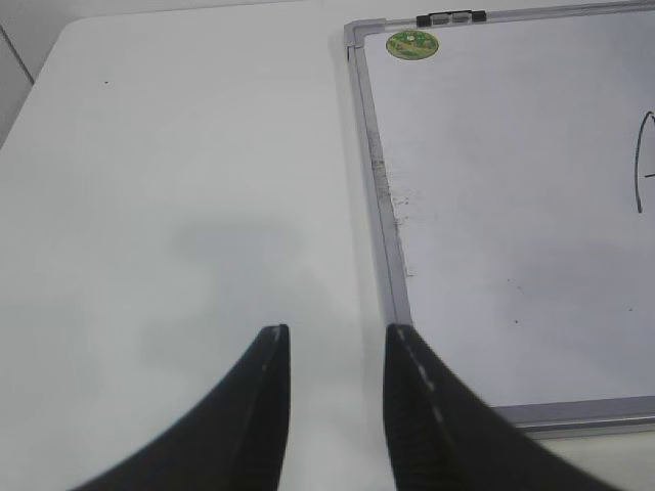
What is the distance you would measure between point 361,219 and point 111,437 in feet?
0.73

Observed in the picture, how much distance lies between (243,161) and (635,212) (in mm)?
314

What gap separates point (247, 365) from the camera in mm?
95

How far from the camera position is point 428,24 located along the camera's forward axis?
21.72 inches

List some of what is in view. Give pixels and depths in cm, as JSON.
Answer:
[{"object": "table", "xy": [183, 183], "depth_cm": 43.0}]

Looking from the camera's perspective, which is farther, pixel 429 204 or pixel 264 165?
pixel 264 165

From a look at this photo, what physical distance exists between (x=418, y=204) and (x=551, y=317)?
0.13m

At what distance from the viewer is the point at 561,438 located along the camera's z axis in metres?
0.29

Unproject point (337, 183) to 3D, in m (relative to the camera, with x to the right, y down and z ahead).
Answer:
(0.008, -0.038, 0.420)

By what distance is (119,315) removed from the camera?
1.163ft

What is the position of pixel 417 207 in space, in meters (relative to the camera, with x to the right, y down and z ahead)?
(0.070, -0.017, 0.394)

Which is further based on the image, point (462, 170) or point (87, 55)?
point (87, 55)

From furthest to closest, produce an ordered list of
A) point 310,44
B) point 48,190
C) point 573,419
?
point 310,44 > point 48,190 > point 573,419

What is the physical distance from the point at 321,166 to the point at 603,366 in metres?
0.25

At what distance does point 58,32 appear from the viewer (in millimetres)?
623

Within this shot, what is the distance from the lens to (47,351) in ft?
1.12

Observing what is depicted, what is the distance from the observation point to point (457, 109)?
0.46 meters

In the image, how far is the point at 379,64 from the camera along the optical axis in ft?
1.68
